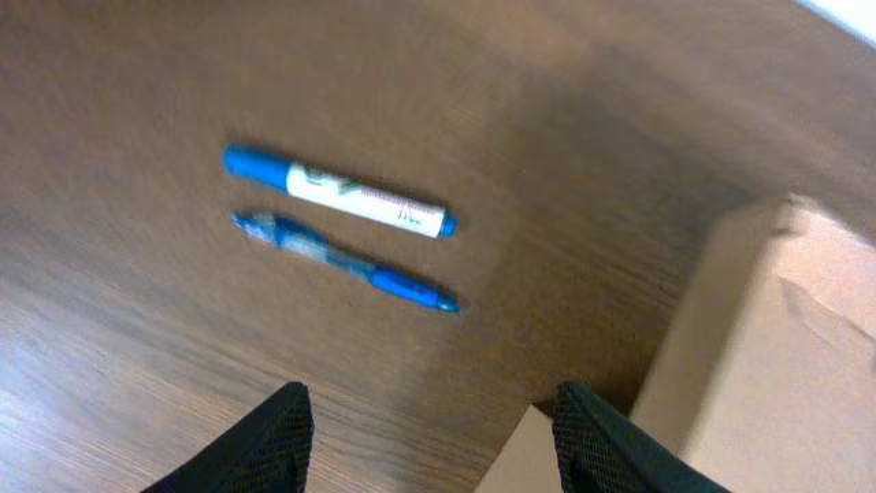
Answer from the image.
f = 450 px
am i left of the blue pen at pixel (x=271, y=228)
=> No
How big a vertical shift, in the end effector's frame, aims the gripper at the box at pixel (x=756, y=404)?
=> 8.2 cm down in the tool frame.
Test item: indicate whether the box at pixel (x=756, y=404) is located left or right of the gripper.
=> It's right for the box at pixel (x=756, y=404).
how much further forward from the jaw tips to the box at pixel (x=756, y=404)
=> Approximately 8.0 cm.
Looking down the gripper's axis, how far ahead of the tips is the blue pen at pixel (x=271, y=228)?
=> I'd say 17.3 cm.
